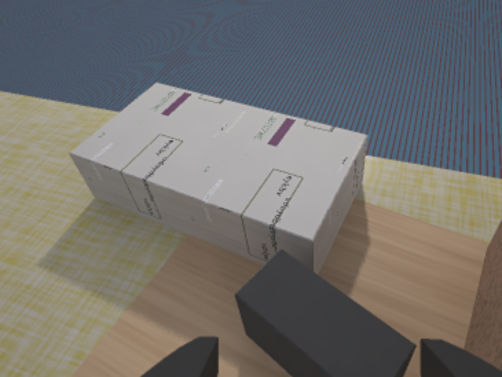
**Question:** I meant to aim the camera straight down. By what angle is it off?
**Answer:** 43°

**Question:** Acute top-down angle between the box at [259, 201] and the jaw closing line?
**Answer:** 25°

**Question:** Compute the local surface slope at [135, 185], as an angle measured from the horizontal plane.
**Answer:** 89°

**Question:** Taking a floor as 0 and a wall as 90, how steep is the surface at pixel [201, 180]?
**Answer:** 0°

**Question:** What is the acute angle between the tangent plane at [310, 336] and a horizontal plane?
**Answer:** 0°

